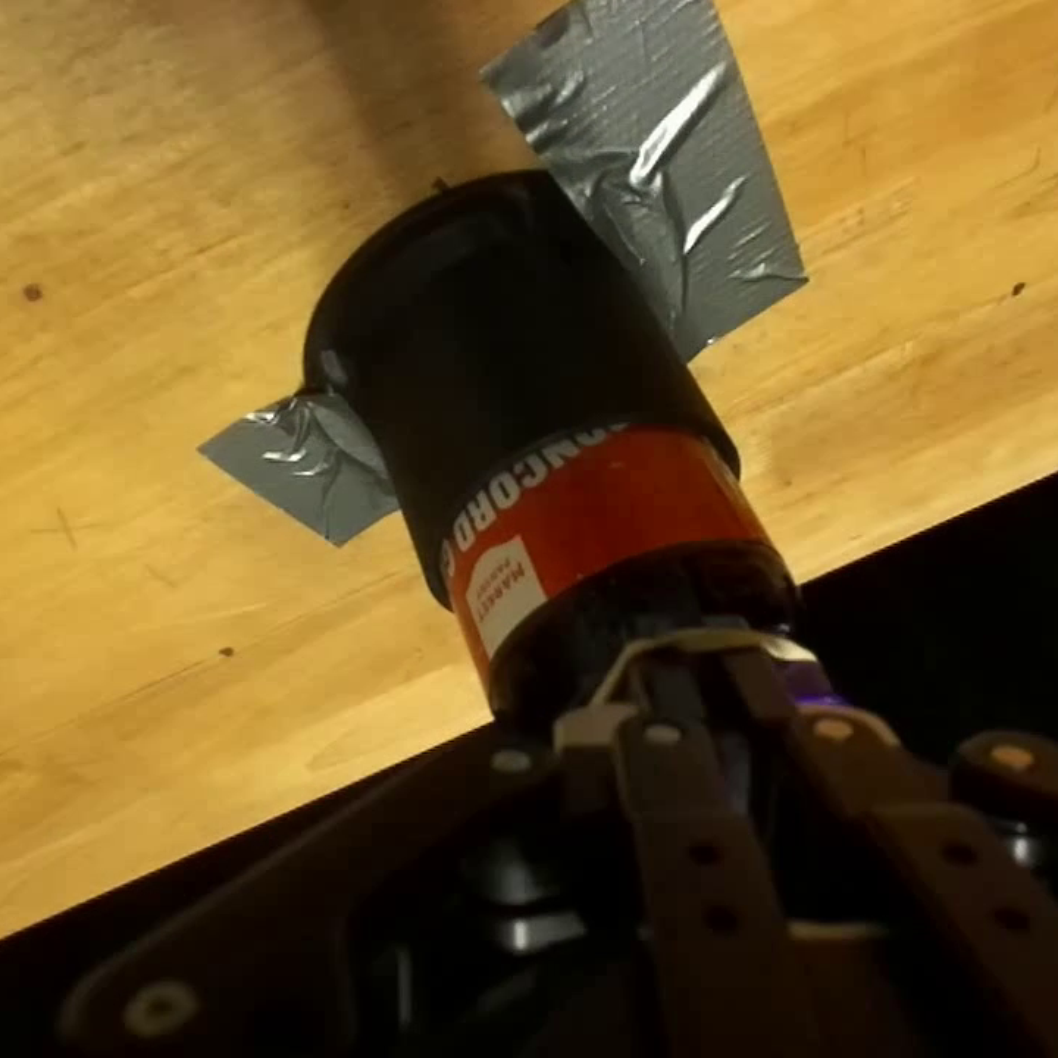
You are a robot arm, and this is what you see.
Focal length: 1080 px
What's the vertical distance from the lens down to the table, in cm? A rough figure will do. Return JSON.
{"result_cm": 20}
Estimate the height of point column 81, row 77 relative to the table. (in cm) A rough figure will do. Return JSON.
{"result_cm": 0}
